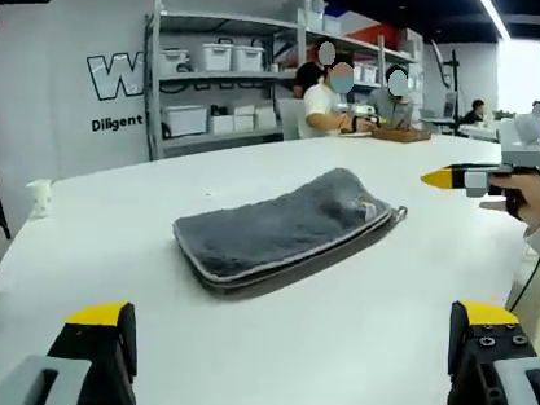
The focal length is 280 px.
1. Which sits in front relative to the camera, the white table located at (258,368) or the point at (270,106)?
(A) the point at (270,106) (B) the white table located at (258,368)
B
2. The point at (512,179) is how far from the white table located at (258,368)?
(A) 20.1 cm (B) 36.7 cm
B
3. How far away does the point at (505,243) sit from the point where this was shot?
(A) 15.5 cm (B) 7.7 cm (C) 31.4 cm (D) 63.5 cm
C
4. Is the point at (426,53) less than 400 cm away from where the picture was taken?
(A) Yes (B) No
B
5. closest to cam between the point at (512,179) and the point at (126,62)?
(A) the point at (512,179) (B) the point at (126,62)
A
6. How far does the point at (380,190) lie from the point of view of this shot?
(A) 101.9 cm (B) 60.5 cm
B
7. How far off is the point at (426,53) from the point at (270,106)?
(A) 454.3 cm (B) 978.5 cm
A
8. How distant is the point at (126,62) from the point at (505,243)?
(A) 298.3 cm (B) 189.5 cm (C) 739.1 cm (D) 469.5 cm
A
